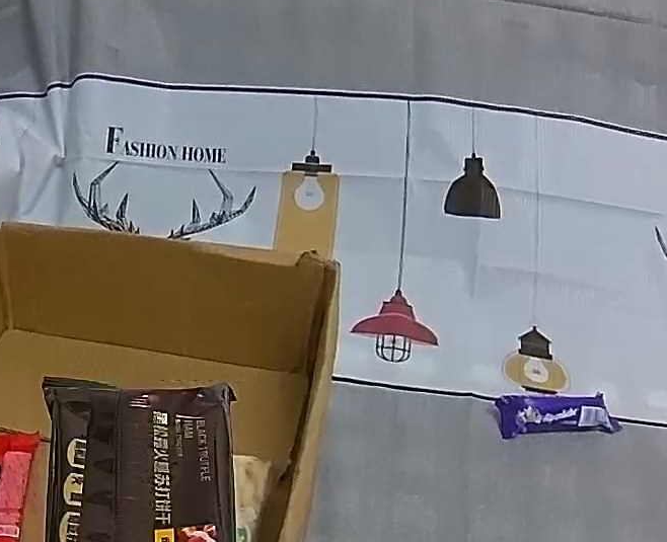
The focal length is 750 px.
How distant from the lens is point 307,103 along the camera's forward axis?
2.581 feet

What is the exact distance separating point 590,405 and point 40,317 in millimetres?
475

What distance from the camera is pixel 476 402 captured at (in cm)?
64.3

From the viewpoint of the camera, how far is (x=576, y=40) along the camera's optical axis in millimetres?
776

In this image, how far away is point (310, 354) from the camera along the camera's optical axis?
592mm

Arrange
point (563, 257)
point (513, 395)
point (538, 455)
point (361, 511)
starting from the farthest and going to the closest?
point (563, 257) → point (513, 395) → point (538, 455) → point (361, 511)

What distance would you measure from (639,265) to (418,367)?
262 millimetres

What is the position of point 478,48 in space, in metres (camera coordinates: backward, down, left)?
(-0.780, -0.237, -0.162)

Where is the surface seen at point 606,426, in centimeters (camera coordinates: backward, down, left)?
(-62.1, 12.2, -24.1)

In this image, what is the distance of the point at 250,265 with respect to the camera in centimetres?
57.3

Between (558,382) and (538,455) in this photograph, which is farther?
(558,382)

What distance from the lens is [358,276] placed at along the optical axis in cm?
74.1

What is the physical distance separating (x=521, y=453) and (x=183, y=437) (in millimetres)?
479

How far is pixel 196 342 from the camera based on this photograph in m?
0.61

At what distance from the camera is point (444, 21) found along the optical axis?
0.78 metres

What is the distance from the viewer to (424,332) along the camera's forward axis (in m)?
0.70

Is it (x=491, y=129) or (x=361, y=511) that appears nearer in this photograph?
(x=361, y=511)

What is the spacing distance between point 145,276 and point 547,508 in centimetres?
35.7

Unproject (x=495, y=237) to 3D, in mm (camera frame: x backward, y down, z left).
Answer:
(-744, -36, -161)

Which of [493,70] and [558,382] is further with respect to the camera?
[493,70]

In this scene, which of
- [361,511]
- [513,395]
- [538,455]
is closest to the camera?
[361,511]

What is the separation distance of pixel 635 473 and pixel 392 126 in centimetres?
40.9

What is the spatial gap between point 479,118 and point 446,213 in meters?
0.11
